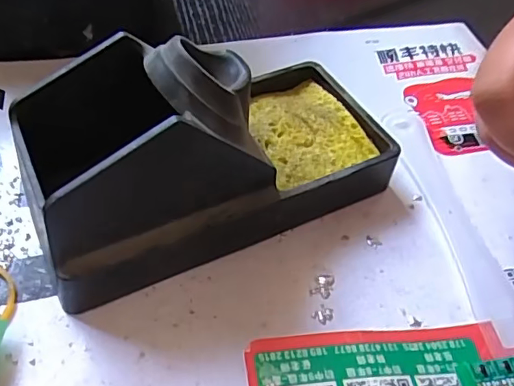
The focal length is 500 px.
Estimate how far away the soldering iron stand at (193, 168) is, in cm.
20.1
